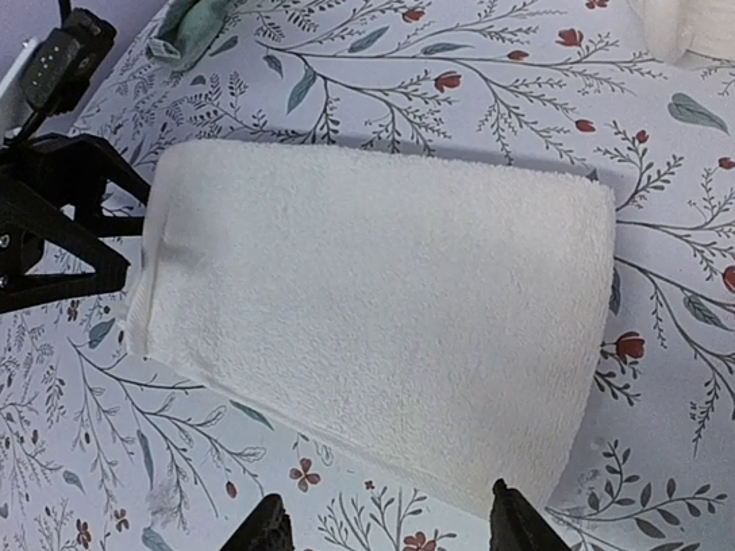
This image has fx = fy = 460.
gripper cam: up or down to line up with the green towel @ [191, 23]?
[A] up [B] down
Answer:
[A]
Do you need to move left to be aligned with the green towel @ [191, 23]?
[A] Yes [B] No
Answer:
[A]
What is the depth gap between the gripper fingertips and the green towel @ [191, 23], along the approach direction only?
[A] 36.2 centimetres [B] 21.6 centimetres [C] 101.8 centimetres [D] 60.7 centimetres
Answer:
[A]
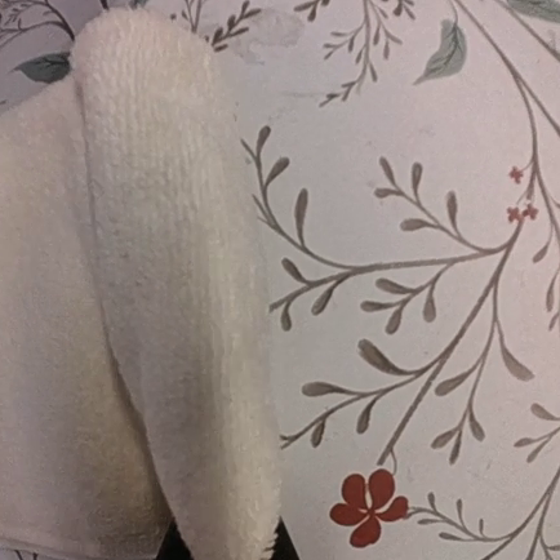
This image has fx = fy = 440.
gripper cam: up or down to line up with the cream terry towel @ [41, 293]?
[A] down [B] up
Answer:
[B]
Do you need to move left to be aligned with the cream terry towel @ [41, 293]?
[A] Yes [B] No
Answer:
[A]
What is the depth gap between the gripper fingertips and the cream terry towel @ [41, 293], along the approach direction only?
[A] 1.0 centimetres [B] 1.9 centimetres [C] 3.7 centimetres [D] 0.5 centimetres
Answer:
[C]
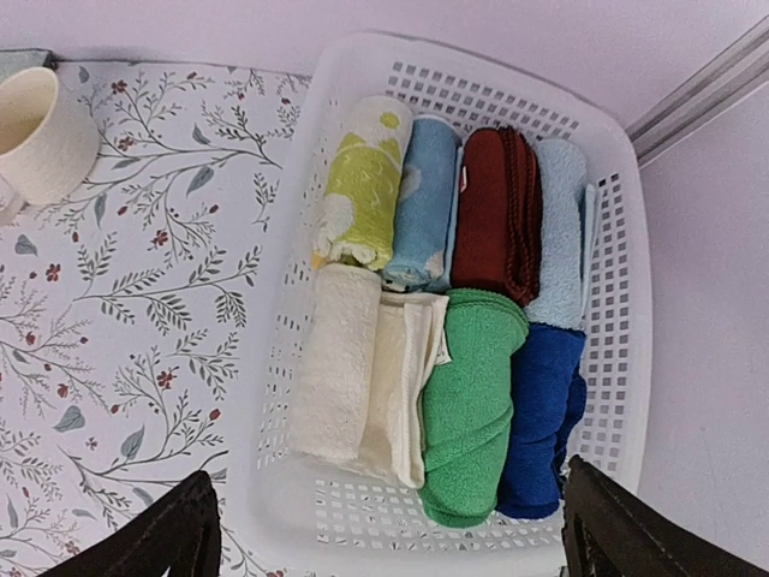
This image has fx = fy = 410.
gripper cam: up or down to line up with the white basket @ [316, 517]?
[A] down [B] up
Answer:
[A]
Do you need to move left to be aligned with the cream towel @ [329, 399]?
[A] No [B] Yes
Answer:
[B]
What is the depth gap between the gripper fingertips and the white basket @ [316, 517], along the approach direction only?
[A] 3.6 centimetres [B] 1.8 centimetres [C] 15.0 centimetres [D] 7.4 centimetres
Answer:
[D]
